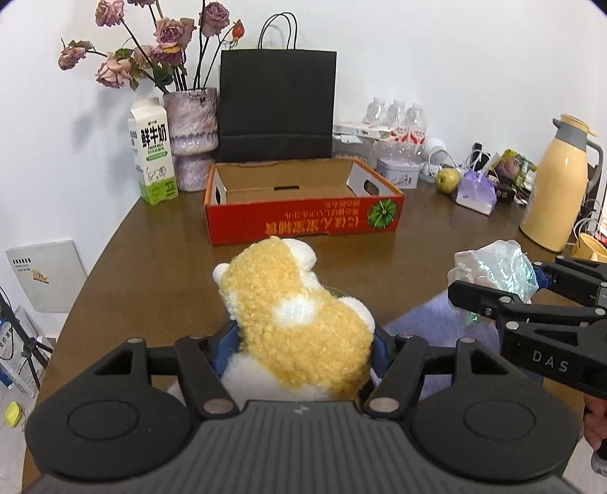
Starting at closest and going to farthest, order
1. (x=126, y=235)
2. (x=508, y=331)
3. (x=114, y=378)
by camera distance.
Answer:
1. (x=114, y=378)
2. (x=508, y=331)
3. (x=126, y=235)

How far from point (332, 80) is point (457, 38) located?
19.58 inches

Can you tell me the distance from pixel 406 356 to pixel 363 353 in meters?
0.026

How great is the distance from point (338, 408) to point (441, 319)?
24.1 centimetres

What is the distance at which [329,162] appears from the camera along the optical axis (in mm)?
628

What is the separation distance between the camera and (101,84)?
50.7 cm

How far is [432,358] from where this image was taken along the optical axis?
91mm

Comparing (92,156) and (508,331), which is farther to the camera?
(92,156)

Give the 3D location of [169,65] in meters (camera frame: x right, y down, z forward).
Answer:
(-0.264, -0.374, 0.428)

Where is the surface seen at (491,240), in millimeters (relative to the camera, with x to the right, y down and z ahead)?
(395, -28, 494)

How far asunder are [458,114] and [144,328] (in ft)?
3.206

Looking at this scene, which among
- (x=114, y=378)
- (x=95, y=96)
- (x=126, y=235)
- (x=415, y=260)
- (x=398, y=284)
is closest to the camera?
(x=114, y=378)

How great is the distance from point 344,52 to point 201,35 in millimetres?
377

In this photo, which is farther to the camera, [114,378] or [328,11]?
[328,11]

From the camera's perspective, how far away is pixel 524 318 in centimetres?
11.5

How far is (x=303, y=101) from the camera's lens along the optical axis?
1.827 feet

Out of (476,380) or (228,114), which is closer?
(476,380)

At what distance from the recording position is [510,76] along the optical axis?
0.653 metres

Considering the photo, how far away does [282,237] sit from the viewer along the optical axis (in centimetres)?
45.2

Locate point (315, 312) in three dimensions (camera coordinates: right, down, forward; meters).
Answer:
(0.005, 0.024, 0.117)

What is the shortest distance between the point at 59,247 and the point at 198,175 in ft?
2.061

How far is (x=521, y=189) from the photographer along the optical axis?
78.0 centimetres

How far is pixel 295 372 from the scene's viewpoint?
0.345 ft
